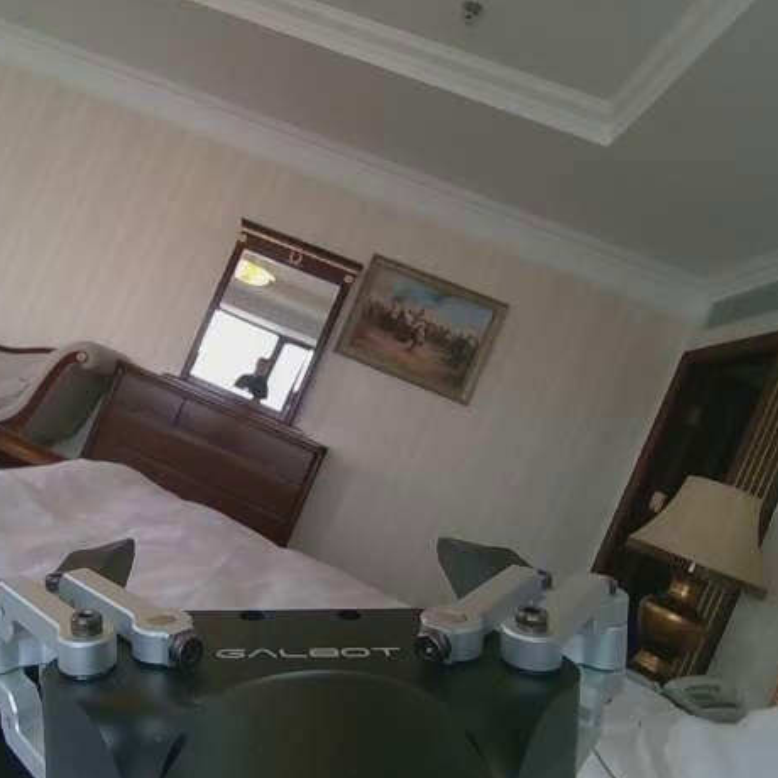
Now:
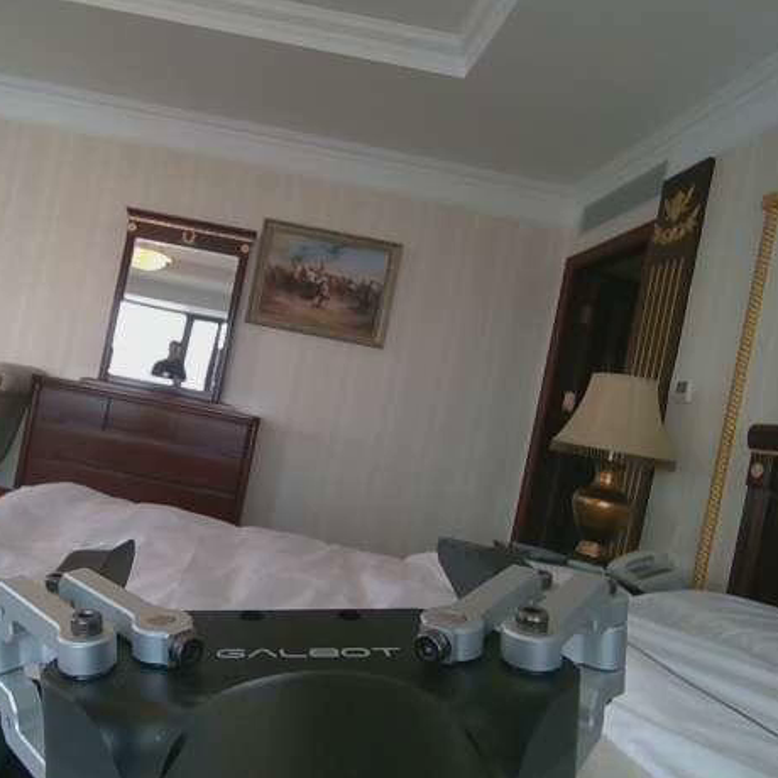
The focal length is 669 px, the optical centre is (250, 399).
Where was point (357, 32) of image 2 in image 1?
[504, 85]
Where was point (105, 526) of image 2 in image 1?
[148, 514]
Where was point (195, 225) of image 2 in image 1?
[303, 247]
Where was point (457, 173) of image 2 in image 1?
[582, 243]
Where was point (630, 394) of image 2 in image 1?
[726, 507]
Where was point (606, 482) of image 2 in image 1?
[681, 594]
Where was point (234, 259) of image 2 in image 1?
[335, 288]
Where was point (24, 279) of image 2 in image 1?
[130, 269]
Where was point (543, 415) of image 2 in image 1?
[626, 508]
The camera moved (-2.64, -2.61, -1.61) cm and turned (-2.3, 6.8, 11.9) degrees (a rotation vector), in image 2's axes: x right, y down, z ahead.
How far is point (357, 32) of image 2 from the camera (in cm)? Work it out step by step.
In image 1: (504, 85)
Lens distortion: small
Without the rotation = (504, 85) rotated by (2.3, -6.8, -11.9) degrees = (350, 25)
Parallax in x = 350 - 357 = -7 px, too small to triangulate
Depth: about 276.2 cm
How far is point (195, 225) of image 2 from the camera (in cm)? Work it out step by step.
In image 1: (303, 247)
Lens distortion: small
Without the rotation = (303, 247) rotated by (2.3, -6.8, -11.9) degrees = (189, 219)
Parallax in x = 189 - 195 = -6 px, too small to triangulate
Depth: about 366.0 cm
